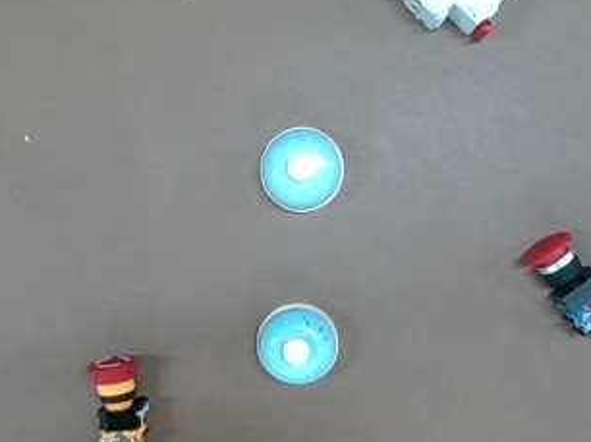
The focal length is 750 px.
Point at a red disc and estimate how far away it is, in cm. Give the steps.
Position in the image: (551, 246)
Opposite edges: (525, 262), (570, 239)
Span in pixels = sqrt((570 - 525)^2 + (262 - 239)^2) = 51 px
True span ≈ 3.6 cm
Distance from the camera = focal length * true span / span in pixels = 750 * 3.6 / 51 = 52.9 cm
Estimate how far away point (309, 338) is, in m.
0.562
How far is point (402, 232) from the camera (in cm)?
58.2
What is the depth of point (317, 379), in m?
0.600
